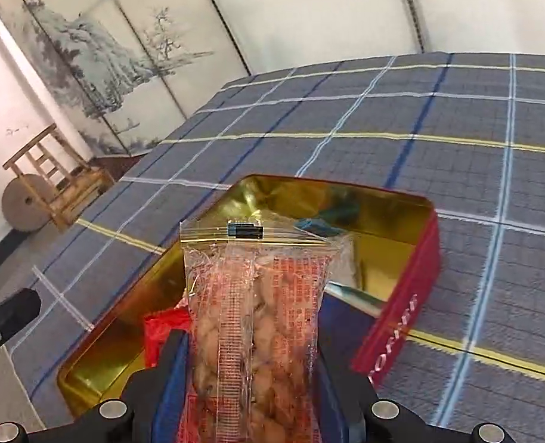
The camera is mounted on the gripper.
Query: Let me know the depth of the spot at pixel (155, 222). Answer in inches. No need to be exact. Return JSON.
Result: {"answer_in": 17}
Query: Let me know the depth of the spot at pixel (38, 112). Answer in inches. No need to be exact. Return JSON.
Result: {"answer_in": 98}
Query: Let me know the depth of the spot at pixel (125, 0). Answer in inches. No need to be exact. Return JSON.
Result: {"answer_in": 41}
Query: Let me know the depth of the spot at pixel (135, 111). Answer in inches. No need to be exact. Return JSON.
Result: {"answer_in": 58}
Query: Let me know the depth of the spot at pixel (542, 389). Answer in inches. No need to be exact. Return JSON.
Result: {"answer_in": 5}
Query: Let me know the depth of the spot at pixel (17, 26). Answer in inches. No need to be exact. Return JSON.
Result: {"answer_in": 52}
